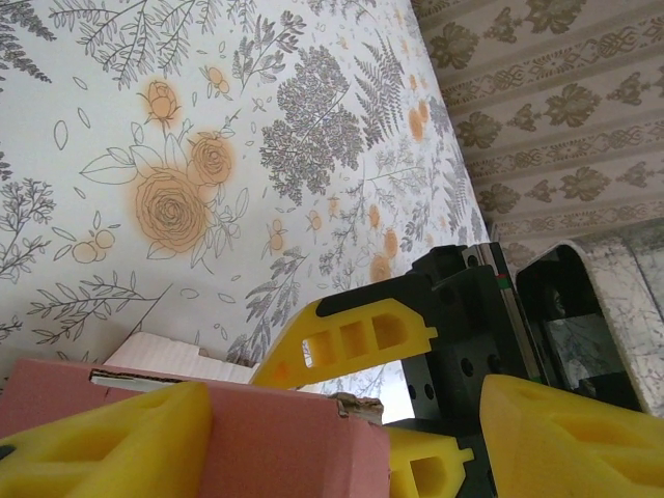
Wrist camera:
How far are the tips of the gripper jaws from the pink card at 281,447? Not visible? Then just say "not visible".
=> About 17 millimeters from the pink card at 281,447.
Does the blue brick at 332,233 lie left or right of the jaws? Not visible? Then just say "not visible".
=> not visible
